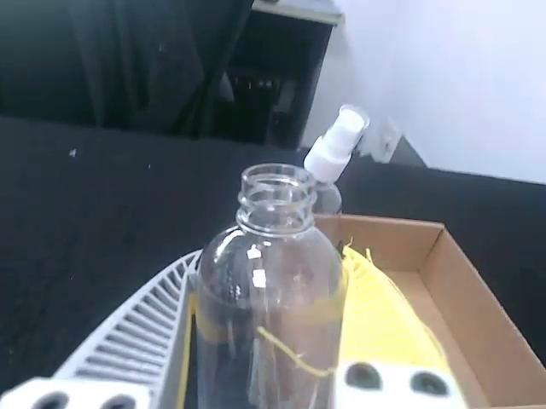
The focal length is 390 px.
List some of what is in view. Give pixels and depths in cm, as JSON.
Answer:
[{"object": "capped bottle", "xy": [334, 153], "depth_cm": 21.4}]

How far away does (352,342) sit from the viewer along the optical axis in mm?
90

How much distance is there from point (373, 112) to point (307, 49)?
403 millimetres

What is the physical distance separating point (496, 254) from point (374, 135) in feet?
4.475

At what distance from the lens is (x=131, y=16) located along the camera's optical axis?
581mm

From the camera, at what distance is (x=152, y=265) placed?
0.309 metres

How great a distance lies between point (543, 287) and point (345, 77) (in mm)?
1391

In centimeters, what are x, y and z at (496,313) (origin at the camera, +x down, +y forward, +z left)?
(7.9, 27.2, -16.3)

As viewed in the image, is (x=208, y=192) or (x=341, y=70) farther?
(x=341, y=70)

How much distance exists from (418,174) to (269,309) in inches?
18.49

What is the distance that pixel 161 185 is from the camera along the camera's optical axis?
0.405 meters

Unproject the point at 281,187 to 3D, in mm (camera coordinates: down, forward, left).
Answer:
(-3, 104, -5)

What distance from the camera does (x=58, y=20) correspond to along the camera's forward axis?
57.0 cm

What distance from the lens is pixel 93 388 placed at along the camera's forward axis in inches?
2.82

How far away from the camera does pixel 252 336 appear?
102 mm

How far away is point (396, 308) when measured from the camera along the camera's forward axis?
98 millimetres

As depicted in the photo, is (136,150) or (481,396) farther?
(136,150)

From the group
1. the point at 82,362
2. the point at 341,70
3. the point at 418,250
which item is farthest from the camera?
the point at 341,70
